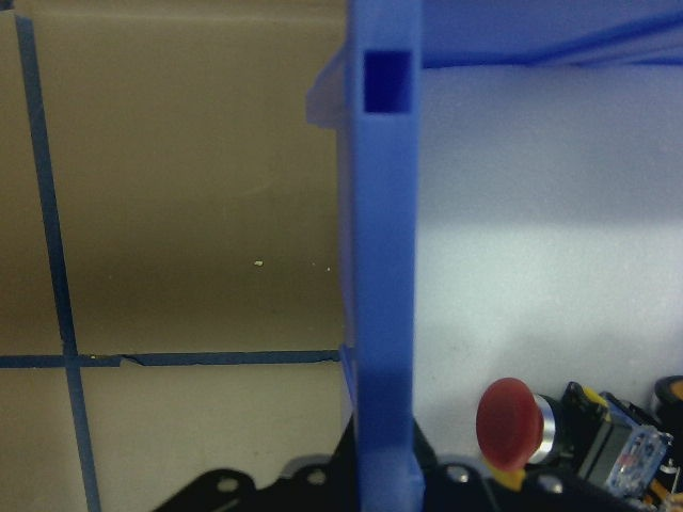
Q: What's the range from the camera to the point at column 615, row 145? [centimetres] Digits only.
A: 20.7
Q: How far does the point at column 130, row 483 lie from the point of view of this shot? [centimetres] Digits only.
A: 39.4
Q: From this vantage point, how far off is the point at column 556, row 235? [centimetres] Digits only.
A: 21.2
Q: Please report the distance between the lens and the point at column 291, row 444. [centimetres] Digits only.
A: 39.5
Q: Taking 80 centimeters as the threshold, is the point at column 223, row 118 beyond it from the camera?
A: no
